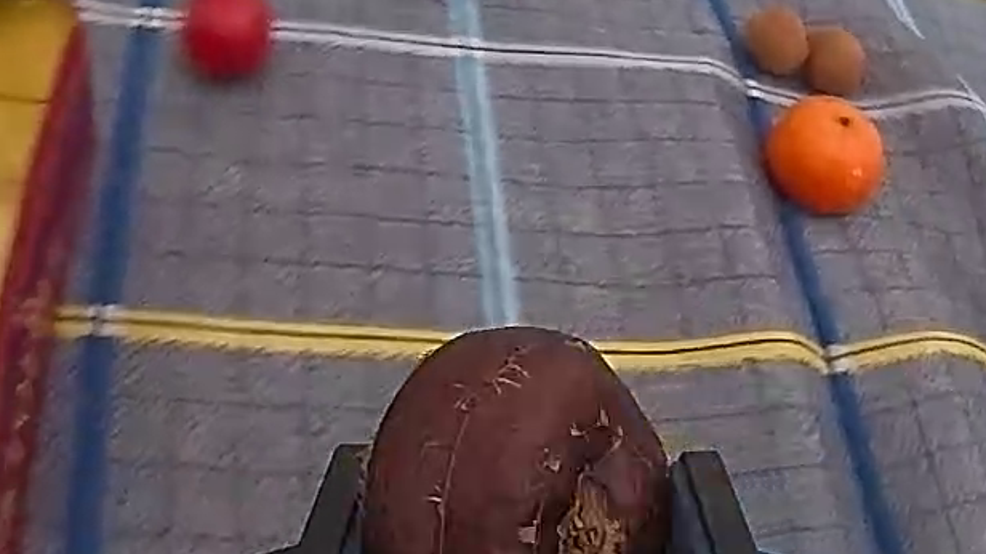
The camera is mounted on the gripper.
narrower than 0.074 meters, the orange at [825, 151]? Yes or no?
yes

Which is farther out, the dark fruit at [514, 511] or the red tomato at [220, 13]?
red tomato

